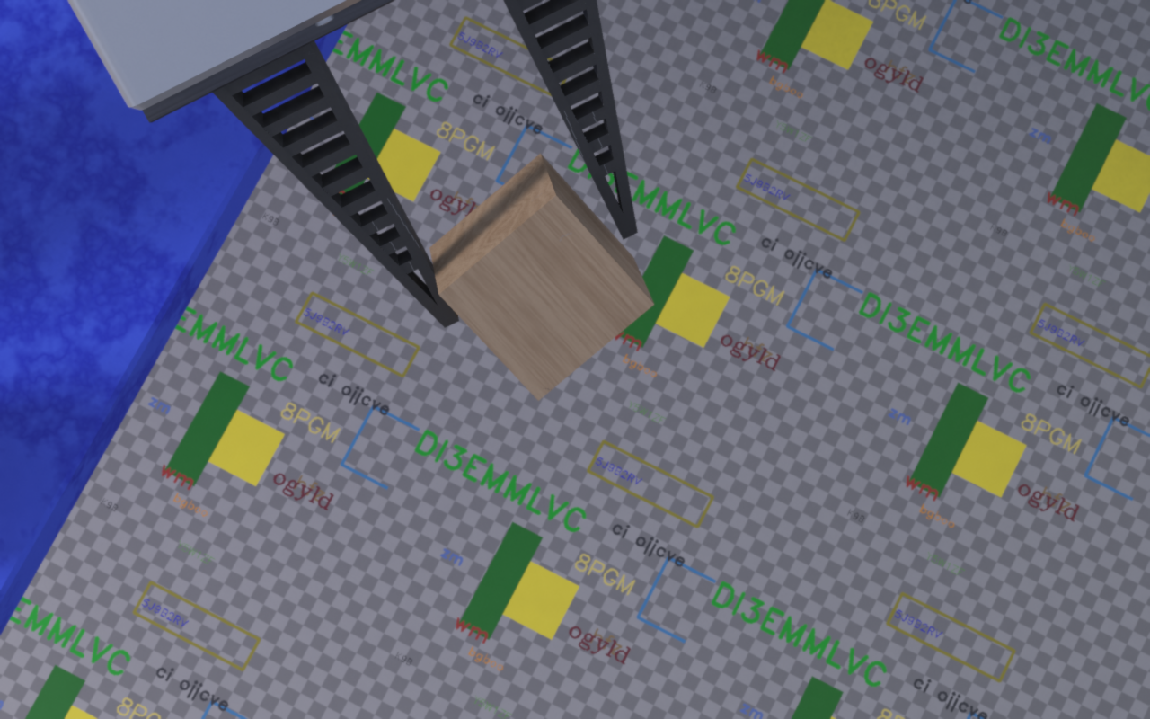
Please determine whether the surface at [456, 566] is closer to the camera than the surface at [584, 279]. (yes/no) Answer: no
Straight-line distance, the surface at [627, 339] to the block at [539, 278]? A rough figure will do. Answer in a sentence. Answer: The actual distance between the surface at [627, 339] and the block at [539, 278] is close to 1.1 m.
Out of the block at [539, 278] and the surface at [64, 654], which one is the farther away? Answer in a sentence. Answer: Between the block at [539, 278] and the surface at [64, 654], the object deeper in the scene is the surface at [64, 654].
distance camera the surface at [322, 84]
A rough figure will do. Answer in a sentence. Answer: In camera coordinates, the surface at [322, 84] has a depth of 0.6 m.
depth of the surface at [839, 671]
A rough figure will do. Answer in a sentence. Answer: The distance between the lens and the surface at [839, 671] is 1.6 m.
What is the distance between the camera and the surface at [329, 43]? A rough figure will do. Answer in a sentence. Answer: The surface at [329, 43] has a depth from the camera of 1.1 m.
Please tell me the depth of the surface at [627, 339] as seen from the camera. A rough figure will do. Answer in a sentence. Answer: The depth of the surface at [627, 339] is 1.7 m.
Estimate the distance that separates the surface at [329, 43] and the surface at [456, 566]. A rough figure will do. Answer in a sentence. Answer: The actual distance between the surface at [329, 43] and the surface at [456, 566] is close to 0.6 m.
